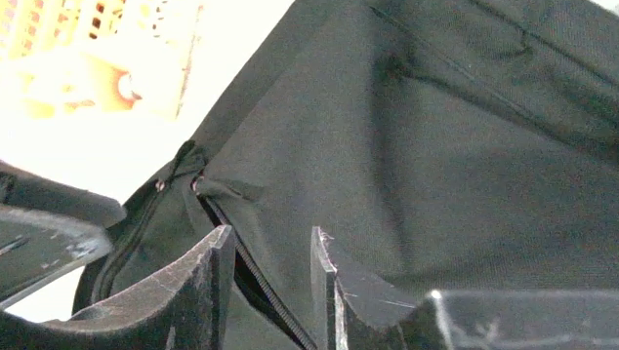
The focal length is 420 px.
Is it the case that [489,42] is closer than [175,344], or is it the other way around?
[175,344]

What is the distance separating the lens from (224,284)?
12.3 cm

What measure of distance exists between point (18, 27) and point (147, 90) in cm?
26.8

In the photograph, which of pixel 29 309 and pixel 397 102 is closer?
pixel 397 102

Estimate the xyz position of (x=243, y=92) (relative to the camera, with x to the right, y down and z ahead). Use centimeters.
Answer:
(-4.6, -5.7, 29.3)

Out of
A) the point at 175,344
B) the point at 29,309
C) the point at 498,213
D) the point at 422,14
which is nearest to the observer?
the point at 175,344

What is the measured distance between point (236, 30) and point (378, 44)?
0.260 metres

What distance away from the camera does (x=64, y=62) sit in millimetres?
482

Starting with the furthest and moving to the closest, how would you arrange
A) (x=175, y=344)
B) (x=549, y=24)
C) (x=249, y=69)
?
(x=249, y=69)
(x=549, y=24)
(x=175, y=344)

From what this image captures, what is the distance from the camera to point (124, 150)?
0.505m

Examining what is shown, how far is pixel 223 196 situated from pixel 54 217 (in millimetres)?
100

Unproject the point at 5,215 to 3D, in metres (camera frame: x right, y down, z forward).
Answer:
(-0.135, 0.018, 0.179)

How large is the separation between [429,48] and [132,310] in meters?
0.222

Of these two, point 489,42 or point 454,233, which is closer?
point 454,233

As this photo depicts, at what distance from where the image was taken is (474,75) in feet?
0.774

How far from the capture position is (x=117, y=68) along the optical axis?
1.581 feet

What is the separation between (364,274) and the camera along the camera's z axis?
0.321 feet

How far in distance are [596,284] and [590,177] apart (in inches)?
1.85

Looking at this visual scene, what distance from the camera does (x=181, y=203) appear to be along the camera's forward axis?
31.5 centimetres

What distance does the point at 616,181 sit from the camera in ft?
0.619

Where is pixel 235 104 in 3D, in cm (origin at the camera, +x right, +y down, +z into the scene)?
(-5.2, -4.9, 29.4)

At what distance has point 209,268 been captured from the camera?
0.104 m

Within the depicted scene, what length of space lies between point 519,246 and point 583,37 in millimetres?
111
